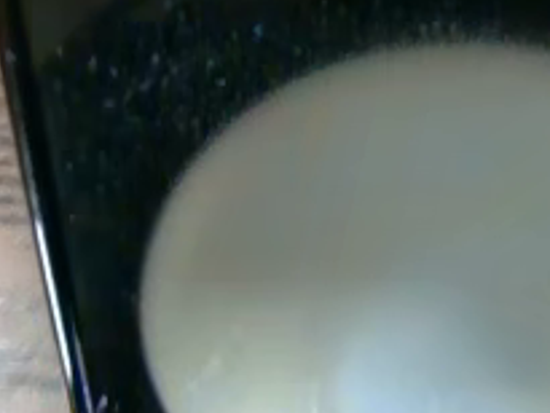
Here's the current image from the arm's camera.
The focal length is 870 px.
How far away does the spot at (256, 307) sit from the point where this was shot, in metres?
0.073 metres

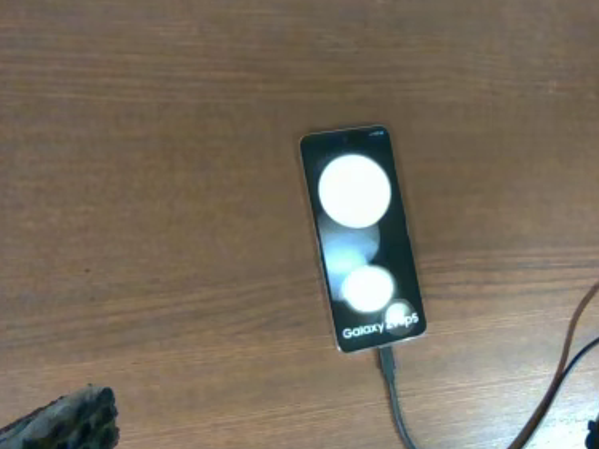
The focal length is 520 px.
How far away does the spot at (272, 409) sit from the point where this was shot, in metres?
0.375 metres

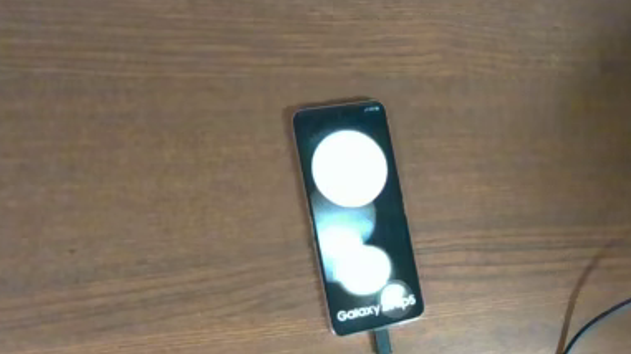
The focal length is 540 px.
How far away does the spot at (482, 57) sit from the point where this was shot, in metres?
0.443 metres

